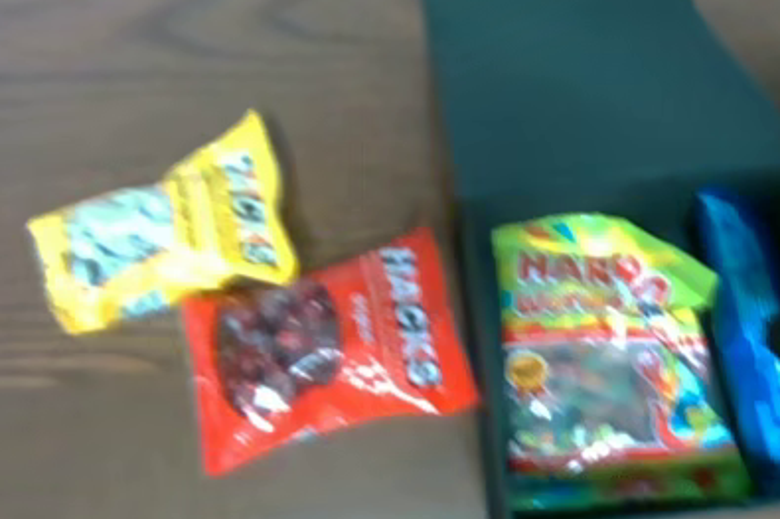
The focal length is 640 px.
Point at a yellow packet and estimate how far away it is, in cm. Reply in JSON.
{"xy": [149, 243], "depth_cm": 37.7}
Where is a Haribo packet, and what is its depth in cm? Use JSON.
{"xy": [623, 437], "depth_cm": 36.0}
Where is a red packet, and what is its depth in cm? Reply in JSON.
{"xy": [324, 356], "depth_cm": 36.2}
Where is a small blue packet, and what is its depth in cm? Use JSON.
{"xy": [773, 397], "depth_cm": 35.4}
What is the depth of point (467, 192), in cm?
34.4
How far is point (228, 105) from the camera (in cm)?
44.4
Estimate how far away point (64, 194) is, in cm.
42.6
